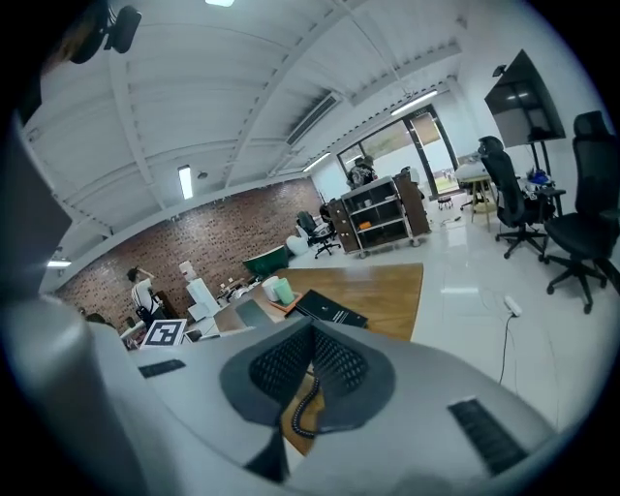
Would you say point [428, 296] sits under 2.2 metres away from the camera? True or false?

true

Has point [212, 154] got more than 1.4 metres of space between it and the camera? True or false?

true

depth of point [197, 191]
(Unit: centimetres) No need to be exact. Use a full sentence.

The range from the camera to point [197, 191] is 292 centimetres.

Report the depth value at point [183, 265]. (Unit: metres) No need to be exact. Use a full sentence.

Relative to the camera, point [183, 265] sits at a depth of 2.33 metres.

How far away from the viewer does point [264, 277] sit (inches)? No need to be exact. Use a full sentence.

The distance between the lens and point [264, 277] is 135 inches.

